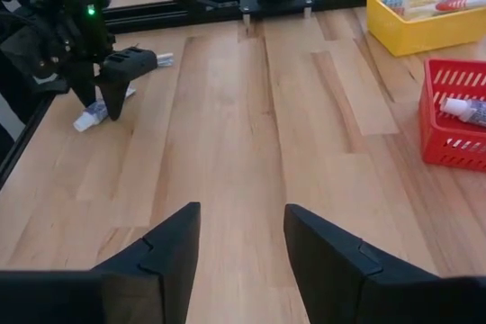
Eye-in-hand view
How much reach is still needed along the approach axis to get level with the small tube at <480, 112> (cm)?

20.5 centimetres.

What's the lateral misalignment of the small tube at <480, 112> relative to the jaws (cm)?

26.0 centimetres right.

